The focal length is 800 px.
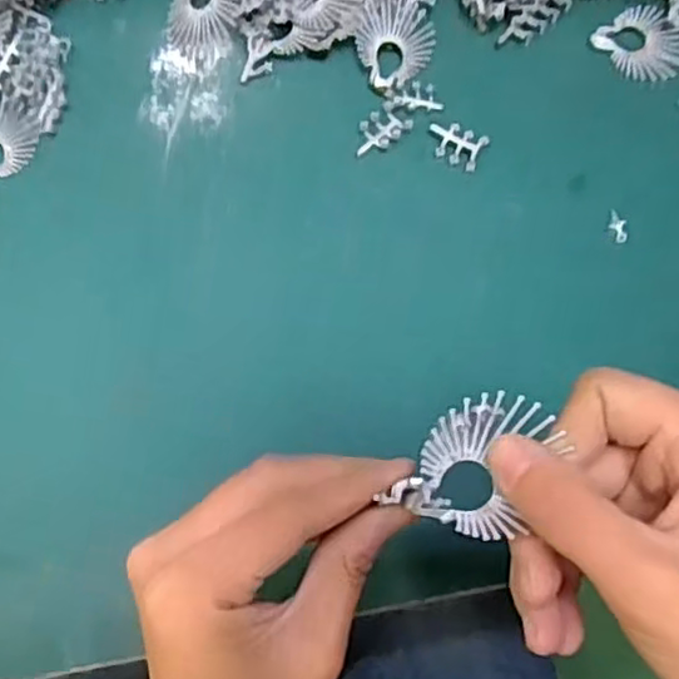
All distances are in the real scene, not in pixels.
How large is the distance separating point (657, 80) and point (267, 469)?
310 mm

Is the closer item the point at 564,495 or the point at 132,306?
the point at 564,495

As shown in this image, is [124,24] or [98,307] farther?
[124,24]

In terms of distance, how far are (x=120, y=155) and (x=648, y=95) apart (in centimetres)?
26.2

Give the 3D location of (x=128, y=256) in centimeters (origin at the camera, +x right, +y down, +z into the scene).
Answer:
(-10.5, -4.0, 39.1)

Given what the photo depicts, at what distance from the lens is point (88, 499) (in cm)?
35.3

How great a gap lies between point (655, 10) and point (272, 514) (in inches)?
13.76

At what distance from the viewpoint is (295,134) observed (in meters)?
0.413

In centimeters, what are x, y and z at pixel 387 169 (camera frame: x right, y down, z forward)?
(2.1, -8.1, 41.0)

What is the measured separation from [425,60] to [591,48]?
84mm

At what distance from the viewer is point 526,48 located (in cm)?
43.4

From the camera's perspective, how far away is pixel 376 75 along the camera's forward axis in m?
0.421

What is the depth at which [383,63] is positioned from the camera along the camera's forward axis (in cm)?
42.3

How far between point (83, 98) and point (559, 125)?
239 mm

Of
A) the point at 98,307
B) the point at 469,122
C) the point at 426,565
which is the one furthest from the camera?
the point at 469,122

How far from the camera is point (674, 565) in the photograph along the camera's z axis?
196mm

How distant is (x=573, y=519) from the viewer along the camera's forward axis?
0.674 feet

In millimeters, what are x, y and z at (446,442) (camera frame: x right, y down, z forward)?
(30, 31, 232)

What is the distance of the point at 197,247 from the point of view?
1.297 feet

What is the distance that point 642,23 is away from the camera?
43.9cm

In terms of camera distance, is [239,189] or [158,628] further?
[239,189]

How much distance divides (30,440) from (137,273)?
0.096 metres

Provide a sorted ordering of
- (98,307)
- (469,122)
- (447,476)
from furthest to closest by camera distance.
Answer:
(469,122), (98,307), (447,476)
